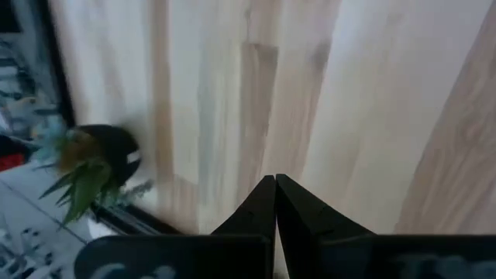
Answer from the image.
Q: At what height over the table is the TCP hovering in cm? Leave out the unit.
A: 13.1
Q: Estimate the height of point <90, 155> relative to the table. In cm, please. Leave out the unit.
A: 7.6
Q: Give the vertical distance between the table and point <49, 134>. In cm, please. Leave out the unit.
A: 9.2
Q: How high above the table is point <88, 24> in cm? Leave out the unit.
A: 0.0
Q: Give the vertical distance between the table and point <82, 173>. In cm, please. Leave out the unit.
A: 9.0
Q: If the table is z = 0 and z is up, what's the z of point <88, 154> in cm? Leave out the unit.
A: 7.6
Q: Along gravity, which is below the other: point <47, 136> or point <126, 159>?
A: point <126, 159>
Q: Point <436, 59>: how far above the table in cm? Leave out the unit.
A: 0.0
